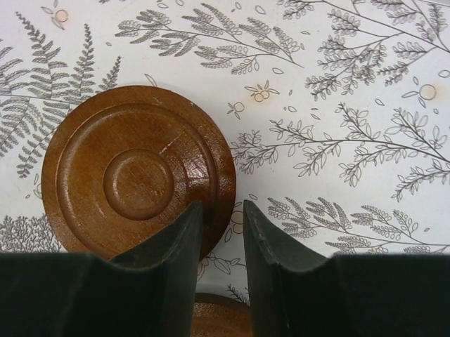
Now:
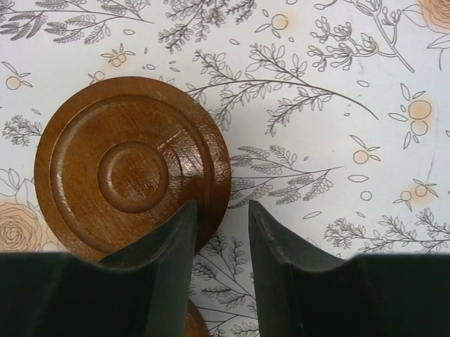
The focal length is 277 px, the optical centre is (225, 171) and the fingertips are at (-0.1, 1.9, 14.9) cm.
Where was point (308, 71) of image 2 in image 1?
[446, 145]
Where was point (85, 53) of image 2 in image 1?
[229, 81]
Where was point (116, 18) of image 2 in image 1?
[267, 55]
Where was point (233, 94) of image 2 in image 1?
[368, 152]
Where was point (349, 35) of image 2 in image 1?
out of view
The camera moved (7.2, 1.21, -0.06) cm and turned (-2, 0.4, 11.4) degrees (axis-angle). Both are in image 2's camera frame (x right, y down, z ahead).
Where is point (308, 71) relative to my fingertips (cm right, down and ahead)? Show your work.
Same point in image 1: (446, 145)
Lens distortion: small
Corrected for the turn = (446, 145) rotated by (2, -0.4, -11.4) degrees = (434, 92)
Parallax in x = 434 - 308 = 126 px
Pixels from centre = 434 - 225 = 209 px
Depth = (focal length * move right - pixels from centre * move ahead) / parallax = (277 * 7.2 - 209 * (-0.06)) / 126 = (1994.4 - (-12.54)) / 126 = 2006.94 / 126 = 15.9 cm
Right of the camera = (x - centre x) * depth / focal length = (308 - 225) * 15.9 / 277 = 4.8 cm
Down from the camera = (y - centre y) * depth / focal length = (71 - 171) * 15.9 / 277 = -5.7 cm
From the fingertips = (right, down, depth) - fingertips = (4.8, -5.7, 15.9) - (-0.1, 1.9, 14.9) = (4.9, -7.6, 1.0) cm
Would the fingertips close on that exact spot? no
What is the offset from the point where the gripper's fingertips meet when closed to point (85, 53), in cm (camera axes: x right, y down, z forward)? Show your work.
Same point in image 1: (229, 81)
Lens distortion: small
Corrected for the turn = (229, 81) rotated by (2, -0.4, -11.4) degrees = (208, 71)
Parallax in x = 208 - 85 = 123 px
Pixels from centre = 208 - 225 = -17 px
Depth = (focal length * move right - pixels from centre * move ahead) / parallax = (277 * 7.2 - (-17) * (-0.06)) / 123 = (1994.4 - 1.02) / 123 = 1993.38 / 123 = 16.2 cm
Right of the camera = (x - centre x) * depth / focal length = (85 - 225) * 16.2 / 277 = -8.2 cm
Down from the camera = (y - centre y) * depth / focal length = (53 - 171) * 16.2 / 277 = -6.9 cm
From the fingertips = (right, down, depth) - fingertips = (-8.2, -6.9, 16.2) - (-0.1, 1.9, 14.9) = (-8.1, -8.8, 1.3) cm
Would the fingertips close on that exact spot? no
